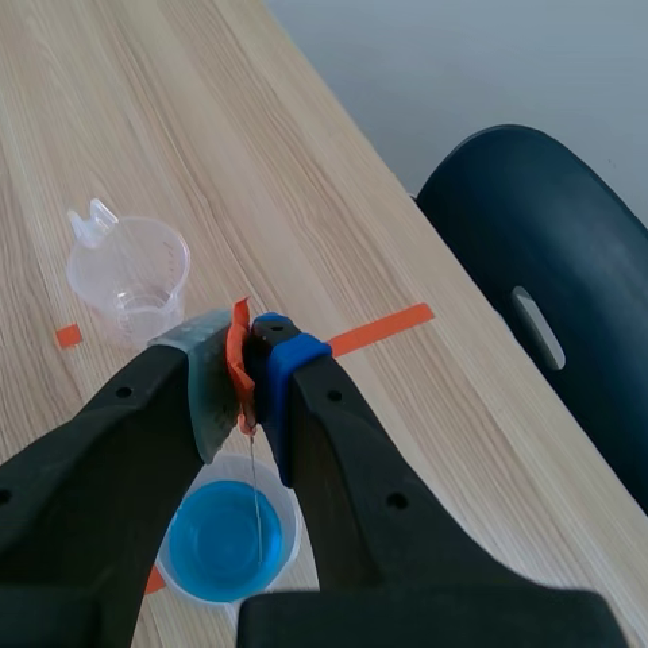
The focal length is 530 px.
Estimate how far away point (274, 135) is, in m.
0.627
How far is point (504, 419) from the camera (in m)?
0.483
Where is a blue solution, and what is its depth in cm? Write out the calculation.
Location: (213, 527)
Edges: (224, 481), (224, 601)
Size in pixels = 601 - 481 = 120 px
True size ≈ 8.0 cm
Distance = focal length · true size / size in pixels = 530 · 8.0 / 120 = 35.3 cm
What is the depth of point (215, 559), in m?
0.377
